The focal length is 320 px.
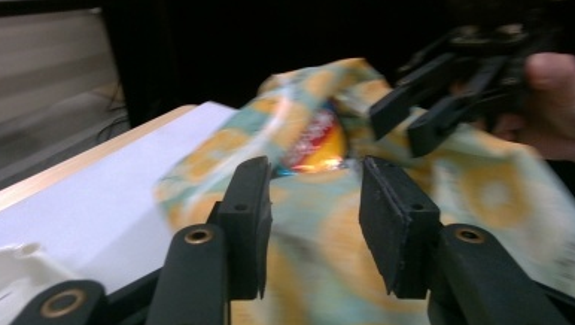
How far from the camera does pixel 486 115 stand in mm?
205

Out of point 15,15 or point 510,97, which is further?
point 15,15

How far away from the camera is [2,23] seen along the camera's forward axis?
1.158 metres

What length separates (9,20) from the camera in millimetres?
1174

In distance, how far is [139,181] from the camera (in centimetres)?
39.9

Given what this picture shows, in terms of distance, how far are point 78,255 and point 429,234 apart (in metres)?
0.332

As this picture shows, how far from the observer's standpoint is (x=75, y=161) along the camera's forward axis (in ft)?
1.450

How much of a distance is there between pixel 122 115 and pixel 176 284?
202.5 centimetres

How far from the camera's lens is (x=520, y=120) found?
0.866ft

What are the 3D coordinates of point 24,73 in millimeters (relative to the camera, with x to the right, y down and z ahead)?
(-1059, -357, 1273)

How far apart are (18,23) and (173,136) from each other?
3.973ft

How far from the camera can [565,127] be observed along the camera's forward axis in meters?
0.249

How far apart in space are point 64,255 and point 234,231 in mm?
308

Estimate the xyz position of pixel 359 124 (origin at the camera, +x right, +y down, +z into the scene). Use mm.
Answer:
(55, -29, 248)

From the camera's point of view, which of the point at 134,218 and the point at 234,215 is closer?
the point at 234,215

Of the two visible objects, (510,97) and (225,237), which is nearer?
(225,237)

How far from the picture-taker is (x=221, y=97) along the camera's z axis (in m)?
1.393

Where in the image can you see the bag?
[326,252]
